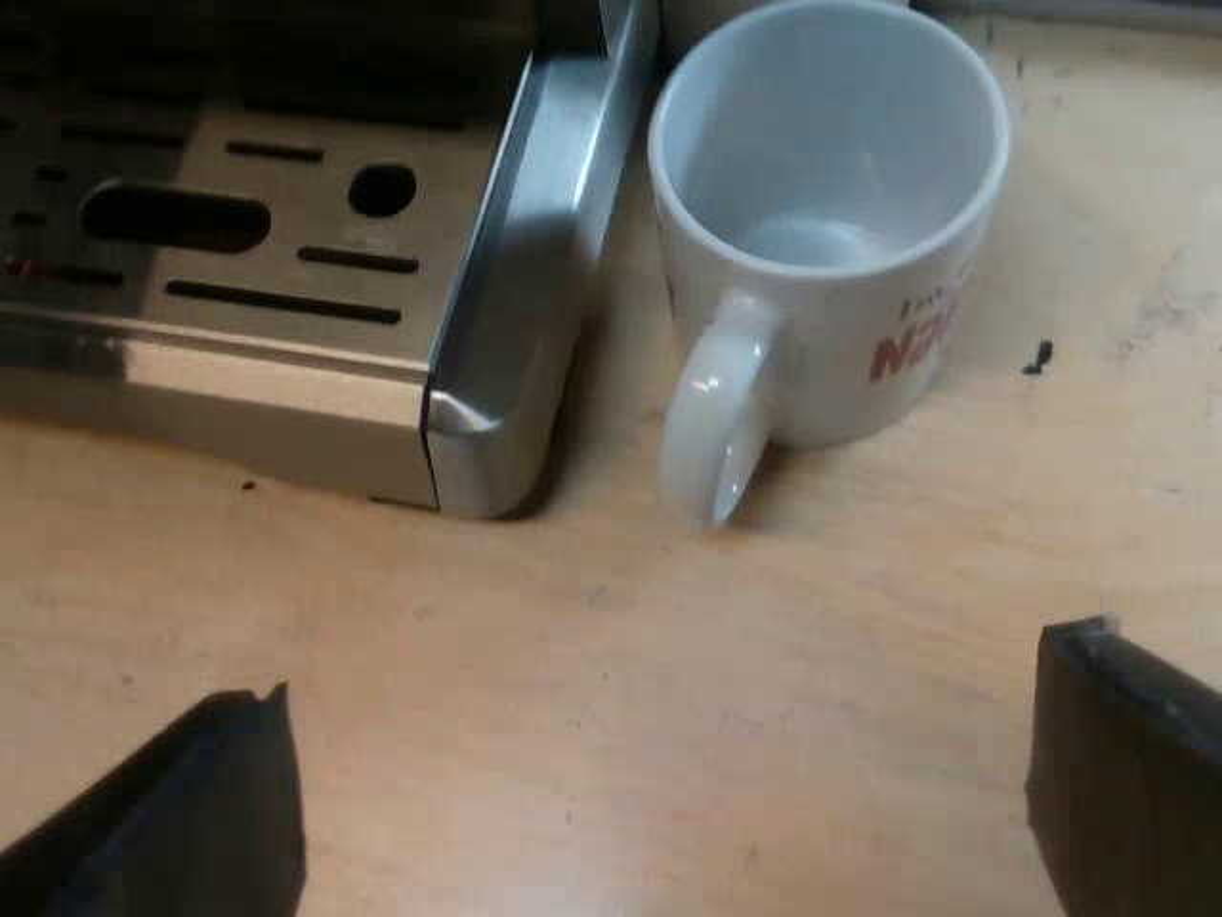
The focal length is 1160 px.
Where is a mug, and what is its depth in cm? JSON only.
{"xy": [821, 211], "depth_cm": 35.2}
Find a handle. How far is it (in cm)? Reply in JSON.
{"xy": [722, 411], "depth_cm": 26.3}
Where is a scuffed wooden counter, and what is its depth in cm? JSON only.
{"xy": [573, 650], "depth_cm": 32.5}
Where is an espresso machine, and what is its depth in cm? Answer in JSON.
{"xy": [287, 249], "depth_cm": 31.7}
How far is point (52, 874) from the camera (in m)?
0.073
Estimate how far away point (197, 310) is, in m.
0.313
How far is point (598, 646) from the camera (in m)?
0.325
